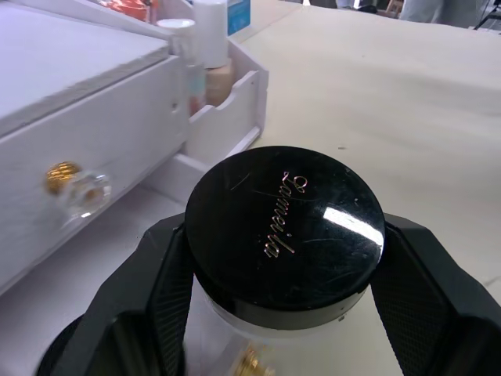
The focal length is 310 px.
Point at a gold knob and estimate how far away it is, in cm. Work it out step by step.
Pixel: (61, 172)
Edge pixels: (47, 189), (72, 162)
Span in the image = sqrt((72 - 47)^2 + (189 - 162)^2) = 37 px
Actual span: about 1.3 cm
Distance = focal length * actual span / span in the image = 310 * 1.3 / 37 = 10.9 cm
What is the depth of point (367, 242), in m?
0.074
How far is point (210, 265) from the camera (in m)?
0.071
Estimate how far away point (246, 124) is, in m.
0.274
